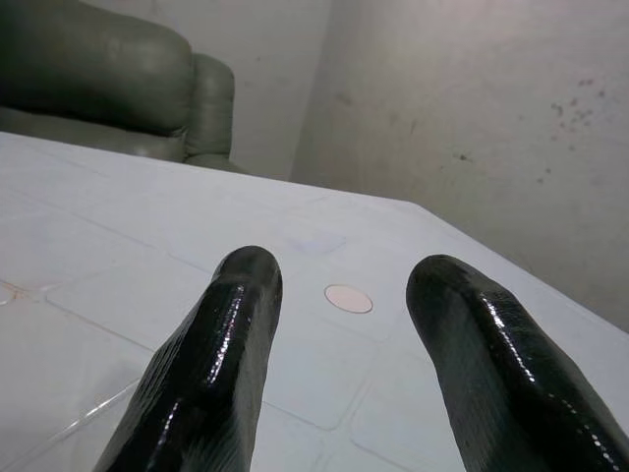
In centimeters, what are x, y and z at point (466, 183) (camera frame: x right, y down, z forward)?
(33.9, -11.9, 91.9)

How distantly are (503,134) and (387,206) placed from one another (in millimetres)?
320

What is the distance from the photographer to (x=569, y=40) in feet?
2.582

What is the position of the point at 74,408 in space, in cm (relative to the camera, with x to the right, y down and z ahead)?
(-12.2, 8.6, 19.4)

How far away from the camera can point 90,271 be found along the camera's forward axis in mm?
299

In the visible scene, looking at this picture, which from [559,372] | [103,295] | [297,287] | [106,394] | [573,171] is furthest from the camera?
[573,171]

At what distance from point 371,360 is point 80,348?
197 mm

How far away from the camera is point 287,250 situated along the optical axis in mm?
450

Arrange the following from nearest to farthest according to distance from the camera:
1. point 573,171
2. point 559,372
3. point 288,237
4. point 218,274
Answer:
point 559,372 < point 218,274 < point 288,237 < point 573,171

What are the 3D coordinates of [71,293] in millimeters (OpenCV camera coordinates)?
(-171, 40, 270)

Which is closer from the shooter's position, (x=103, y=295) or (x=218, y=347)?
(x=218, y=347)

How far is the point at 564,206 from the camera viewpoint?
0.798 metres

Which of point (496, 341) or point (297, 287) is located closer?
point (496, 341)

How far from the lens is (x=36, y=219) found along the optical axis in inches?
13.68

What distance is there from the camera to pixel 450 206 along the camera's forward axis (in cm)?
94.8

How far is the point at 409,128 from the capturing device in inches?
42.37

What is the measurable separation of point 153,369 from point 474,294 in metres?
0.058

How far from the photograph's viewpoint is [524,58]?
0.837 meters

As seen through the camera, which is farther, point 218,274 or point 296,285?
point 296,285

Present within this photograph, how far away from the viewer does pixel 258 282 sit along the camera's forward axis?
0.079 meters

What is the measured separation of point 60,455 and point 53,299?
12.0 cm

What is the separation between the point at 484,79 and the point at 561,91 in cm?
16.8
